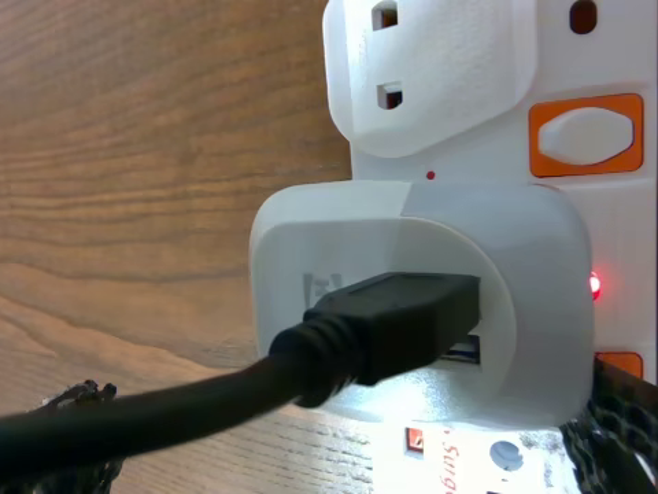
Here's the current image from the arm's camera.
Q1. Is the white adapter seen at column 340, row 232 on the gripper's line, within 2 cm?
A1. No

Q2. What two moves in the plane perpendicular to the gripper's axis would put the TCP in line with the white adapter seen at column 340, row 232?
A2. 0.5 cm right, 3.8 cm up

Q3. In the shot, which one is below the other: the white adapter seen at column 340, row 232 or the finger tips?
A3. The finger tips

